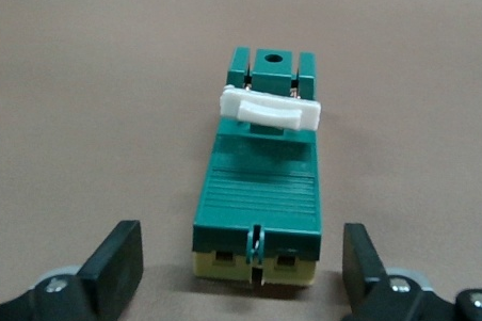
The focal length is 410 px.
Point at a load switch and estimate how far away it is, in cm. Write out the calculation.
Pixel: (258, 203)
Endpoints: (207, 166), (318, 166)
Size in pixels = 318 − 207 = 111 px
Physical size ≈ 4.3 cm
Distance = focal length × physical size / size in pixels = 410 × 4.3 / 111 = 15.9 cm
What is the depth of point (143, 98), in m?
0.25
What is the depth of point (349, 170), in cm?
20.7
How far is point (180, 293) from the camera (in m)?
0.14
